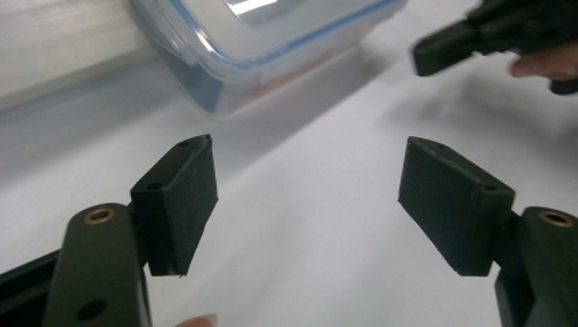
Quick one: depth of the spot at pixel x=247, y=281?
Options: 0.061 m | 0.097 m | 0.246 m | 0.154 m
0.154 m

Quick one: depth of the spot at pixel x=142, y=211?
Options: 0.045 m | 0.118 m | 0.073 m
0.073 m

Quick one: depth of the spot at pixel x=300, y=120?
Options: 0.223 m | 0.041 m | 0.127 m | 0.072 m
0.223 m

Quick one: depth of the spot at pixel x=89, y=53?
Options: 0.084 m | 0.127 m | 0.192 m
0.192 m

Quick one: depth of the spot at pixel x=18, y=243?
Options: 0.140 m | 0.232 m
0.140 m

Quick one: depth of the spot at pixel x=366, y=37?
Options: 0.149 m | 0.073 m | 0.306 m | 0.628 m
0.306 m

